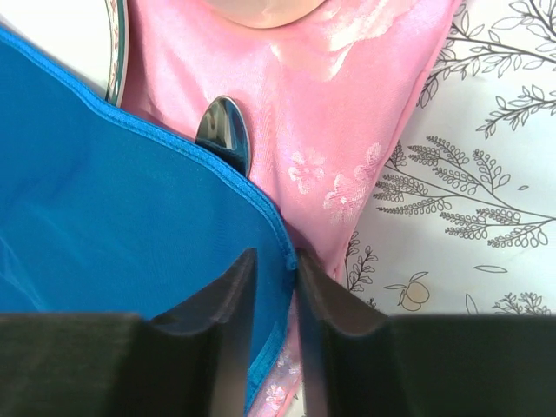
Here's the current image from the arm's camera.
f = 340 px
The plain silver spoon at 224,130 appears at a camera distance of 0.16 meters.
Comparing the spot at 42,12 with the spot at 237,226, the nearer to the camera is the spot at 237,226.
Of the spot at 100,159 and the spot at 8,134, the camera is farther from the spot at 8,134.
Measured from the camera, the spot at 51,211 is 0.21 meters away.
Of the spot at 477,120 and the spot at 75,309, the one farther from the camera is the spot at 75,309.
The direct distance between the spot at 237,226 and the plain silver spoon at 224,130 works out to 0.05 meters.
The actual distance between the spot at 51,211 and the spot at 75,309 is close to 0.07 meters.
